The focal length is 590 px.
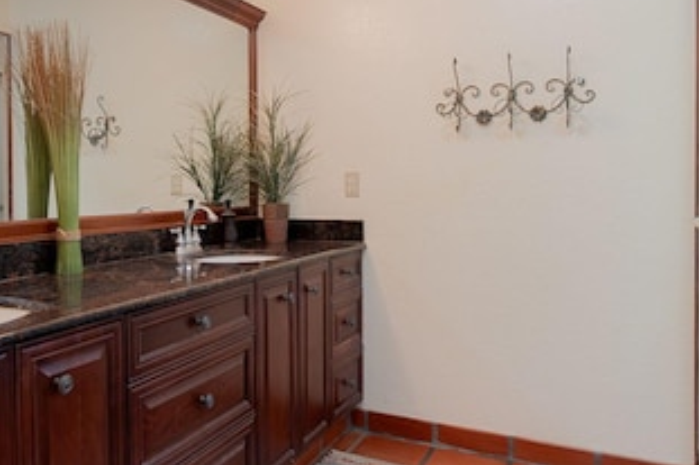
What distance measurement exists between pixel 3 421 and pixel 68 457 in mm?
196

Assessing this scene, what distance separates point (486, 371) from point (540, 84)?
3.82ft

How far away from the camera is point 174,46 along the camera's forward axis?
7.58ft

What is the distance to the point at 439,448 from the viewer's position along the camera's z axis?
2.65 meters

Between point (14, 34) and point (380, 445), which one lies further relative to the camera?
point (380, 445)

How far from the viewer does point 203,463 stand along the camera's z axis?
5.36 ft

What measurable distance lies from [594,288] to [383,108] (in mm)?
1084

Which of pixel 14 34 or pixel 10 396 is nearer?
pixel 10 396

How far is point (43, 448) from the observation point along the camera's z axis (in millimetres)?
1124

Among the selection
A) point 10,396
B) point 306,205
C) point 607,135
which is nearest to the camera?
point 10,396

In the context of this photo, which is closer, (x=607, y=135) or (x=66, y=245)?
(x=66, y=245)

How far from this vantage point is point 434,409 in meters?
2.66

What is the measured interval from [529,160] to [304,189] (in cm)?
97

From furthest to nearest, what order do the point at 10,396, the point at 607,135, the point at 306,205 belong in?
the point at 306,205, the point at 607,135, the point at 10,396

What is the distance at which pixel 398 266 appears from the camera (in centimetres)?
266

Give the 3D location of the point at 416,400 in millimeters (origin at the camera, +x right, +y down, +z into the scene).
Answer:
(262, 714, 2689)

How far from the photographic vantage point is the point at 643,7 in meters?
2.26

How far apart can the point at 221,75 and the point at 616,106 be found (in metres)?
1.59

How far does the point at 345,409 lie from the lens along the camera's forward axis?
2597 mm

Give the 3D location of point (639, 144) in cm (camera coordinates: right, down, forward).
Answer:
(102, -33, 232)

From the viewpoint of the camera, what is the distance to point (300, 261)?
2100 millimetres

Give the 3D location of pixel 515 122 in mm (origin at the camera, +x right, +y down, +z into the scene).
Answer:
(629, -442, 2438)

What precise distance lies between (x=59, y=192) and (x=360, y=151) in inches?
53.7
